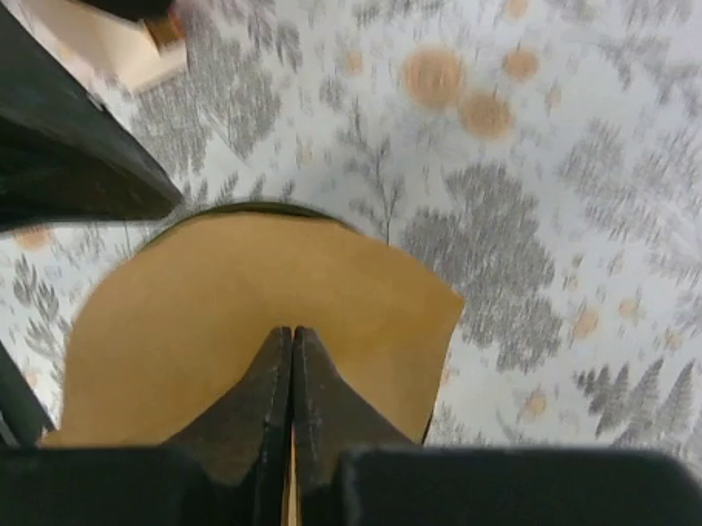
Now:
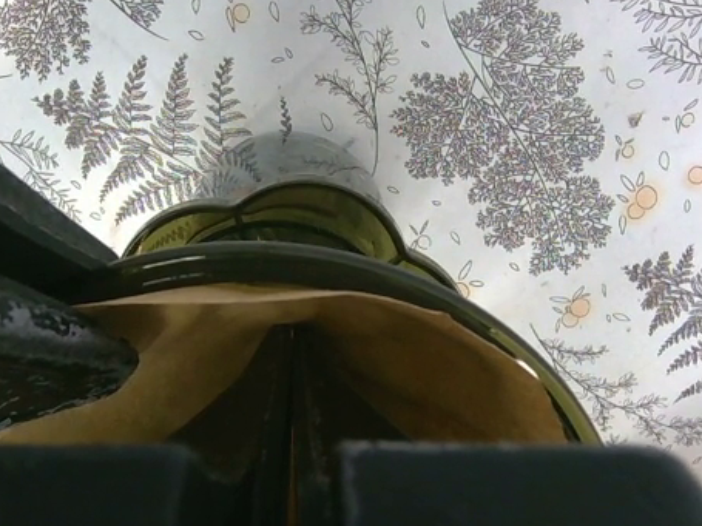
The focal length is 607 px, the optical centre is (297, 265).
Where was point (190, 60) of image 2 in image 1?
[266, 183]
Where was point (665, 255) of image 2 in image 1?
[606, 370]
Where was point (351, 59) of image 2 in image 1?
[375, 196]
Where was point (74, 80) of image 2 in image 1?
[189, 186]
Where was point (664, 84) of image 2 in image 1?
[597, 240]
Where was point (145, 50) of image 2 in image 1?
[239, 172]
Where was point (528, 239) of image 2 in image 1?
[495, 343]
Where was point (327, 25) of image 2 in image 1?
[362, 172]
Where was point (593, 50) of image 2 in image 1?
[544, 210]
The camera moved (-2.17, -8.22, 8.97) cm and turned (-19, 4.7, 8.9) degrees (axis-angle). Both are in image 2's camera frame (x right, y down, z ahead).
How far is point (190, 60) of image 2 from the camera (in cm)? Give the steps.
Same point in image 1: (266, 183)
Lens distortion: small
Corrected for the turn = (266, 183) rotated by (19, -4.7, -8.9) degrees = (179, -30)
Shift in y = -30 - 60 = -90 px
Pixels from centre = -30 - 265 = -295 px
Depth = (focal length · move down - pixels from centre · move ahead) / shift = (607 · (-8.22) - (-295) · 8.97) / (-90) = (-4989.54 - (-2646.15)) / (-90) = -2343.39 / (-90) = 26.0 cm
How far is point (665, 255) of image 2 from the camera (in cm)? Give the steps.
Same point in image 1: (606, 370)
Lens distortion: small
Corrected for the turn = (606, 370) rotated by (19, -4.7, -8.9) degrees = (545, 123)
Shift in y = 123 - 255 = -132 px
Pixels from centre = 123 - 265 = -142 px
Depth = (focal length · move down - pixels from centre · move ahead) / shift = (607 · (-8.22) - (-142) · 8.97) / (-132) = (-4989.54 - (-1273.74)) / (-132) = -3715.8 / (-132) = 28.2 cm
